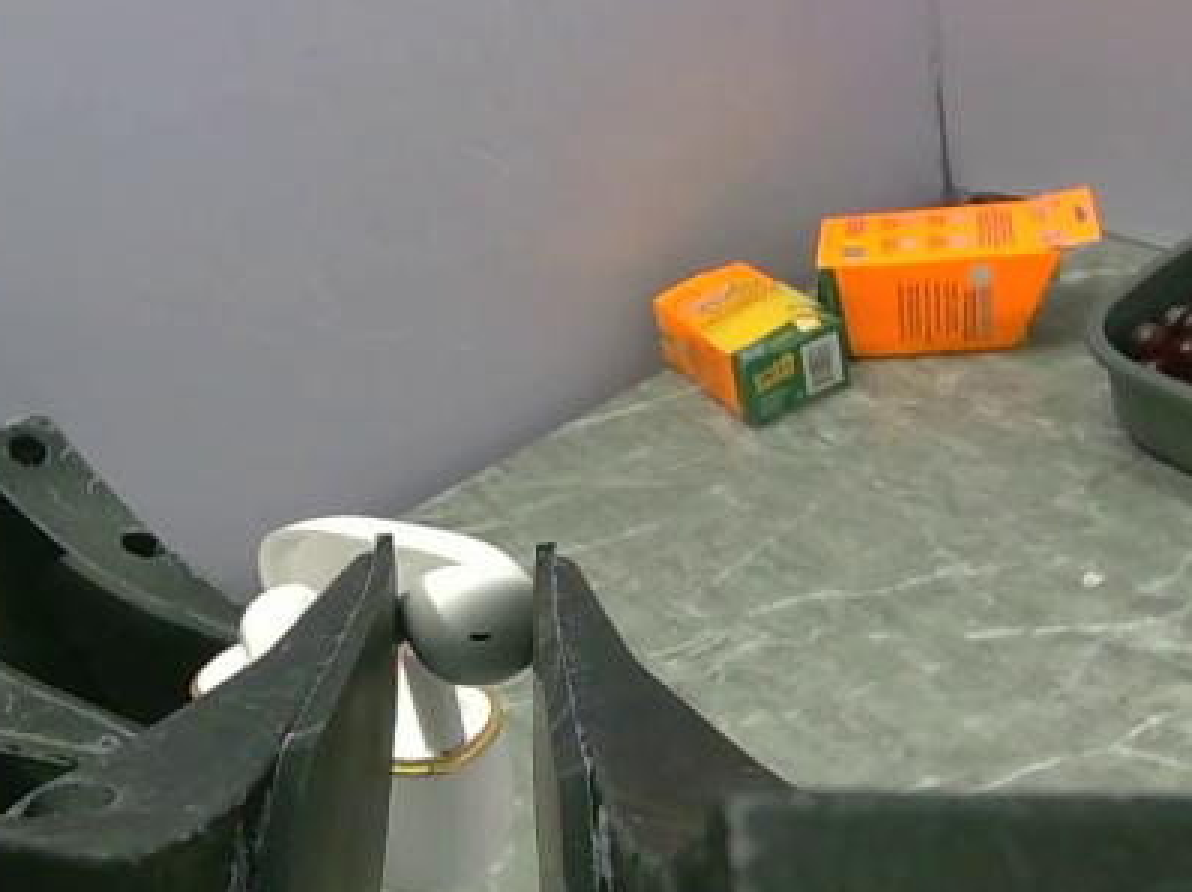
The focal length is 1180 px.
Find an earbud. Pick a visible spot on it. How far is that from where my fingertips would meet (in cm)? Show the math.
Where the fingertips would meet: pixel (464, 586), depth ≈ 14.9 cm
Earbud: pixel (462, 618), depth ≈ 14.1 cm
Ahead = object depth − fingertip depth = 14.1 − 14.9 = -0.8 cm
Right of the fingertips ≈ 0.0 cm
Down from the fingertips ≈ 0.3 cm
Total distance = √(ahead² + right² + down²) = √((-0.8)² + 0.0² + 0.3²) = 0.9 cm
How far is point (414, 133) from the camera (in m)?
0.701
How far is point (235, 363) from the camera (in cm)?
69.5
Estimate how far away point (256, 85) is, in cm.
64.3
